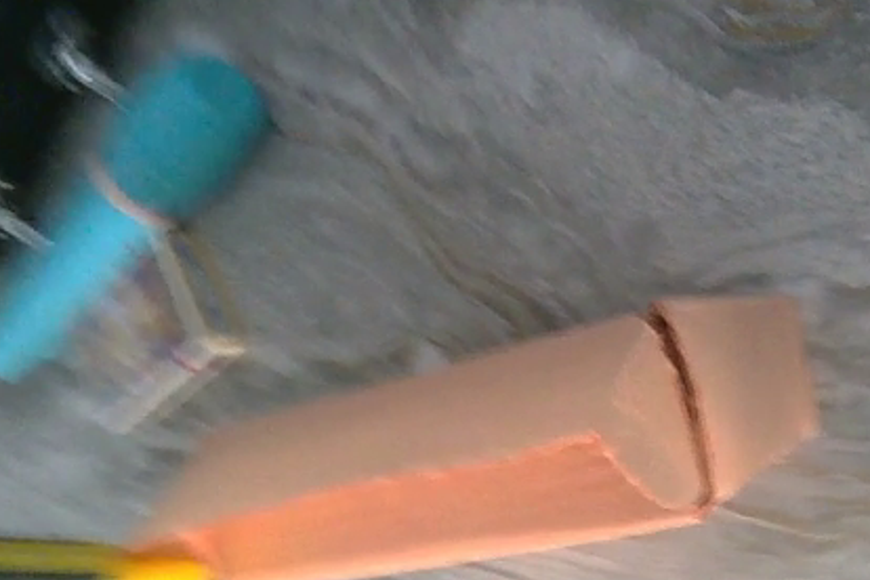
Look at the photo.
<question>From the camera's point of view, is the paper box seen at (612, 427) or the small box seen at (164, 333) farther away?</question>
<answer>small box</answer>
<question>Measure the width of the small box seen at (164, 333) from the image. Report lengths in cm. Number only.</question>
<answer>5.8</answer>
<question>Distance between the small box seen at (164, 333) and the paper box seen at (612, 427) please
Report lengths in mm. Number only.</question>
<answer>286</answer>
